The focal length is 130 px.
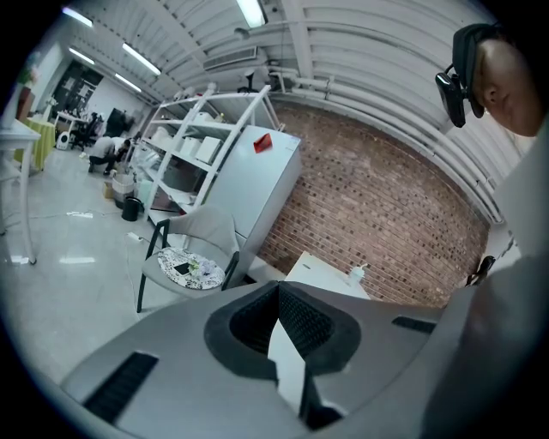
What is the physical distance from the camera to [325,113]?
4.933 feet

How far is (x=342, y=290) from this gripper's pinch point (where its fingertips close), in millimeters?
836

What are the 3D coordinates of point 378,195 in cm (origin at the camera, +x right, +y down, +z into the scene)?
(118.2, -24.0, 126.1)

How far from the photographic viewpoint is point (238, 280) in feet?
4.54

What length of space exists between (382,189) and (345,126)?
38.32 inches

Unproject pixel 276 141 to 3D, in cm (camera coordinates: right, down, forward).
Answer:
(0.1, -60.5, 94.6)

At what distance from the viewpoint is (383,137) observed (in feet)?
4.17

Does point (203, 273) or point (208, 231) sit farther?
point (208, 231)

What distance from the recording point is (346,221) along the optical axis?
4.411ft

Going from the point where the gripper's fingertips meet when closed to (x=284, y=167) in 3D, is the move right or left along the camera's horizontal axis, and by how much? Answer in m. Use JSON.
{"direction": "right", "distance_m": 0.050}

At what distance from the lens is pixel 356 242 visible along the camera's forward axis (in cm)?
129.5

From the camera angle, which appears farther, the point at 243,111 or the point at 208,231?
the point at 243,111

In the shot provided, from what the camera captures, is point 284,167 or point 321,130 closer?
point 284,167

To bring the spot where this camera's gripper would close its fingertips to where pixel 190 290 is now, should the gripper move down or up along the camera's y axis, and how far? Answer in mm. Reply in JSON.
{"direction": "down", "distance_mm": 310}

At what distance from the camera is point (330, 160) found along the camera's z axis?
1.44 metres

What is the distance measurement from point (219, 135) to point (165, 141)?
1.07 m

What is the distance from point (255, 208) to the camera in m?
0.95

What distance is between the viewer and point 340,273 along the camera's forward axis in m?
1.09

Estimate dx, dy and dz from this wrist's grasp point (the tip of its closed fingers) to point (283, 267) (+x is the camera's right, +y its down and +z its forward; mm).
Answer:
(75, 563, 1374)

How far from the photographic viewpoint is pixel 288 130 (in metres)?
1.62

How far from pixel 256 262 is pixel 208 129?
170.2 centimetres

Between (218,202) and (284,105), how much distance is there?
6.151 feet

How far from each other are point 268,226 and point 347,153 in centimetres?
131.4

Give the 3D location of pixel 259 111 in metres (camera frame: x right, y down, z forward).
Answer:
(-0.190, -1.177, 1.197)

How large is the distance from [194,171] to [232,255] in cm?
170.6

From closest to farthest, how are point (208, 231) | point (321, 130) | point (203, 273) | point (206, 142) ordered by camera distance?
1. point (203, 273)
2. point (208, 231)
3. point (206, 142)
4. point (321, 130)

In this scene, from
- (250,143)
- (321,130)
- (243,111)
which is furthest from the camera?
(321,130)
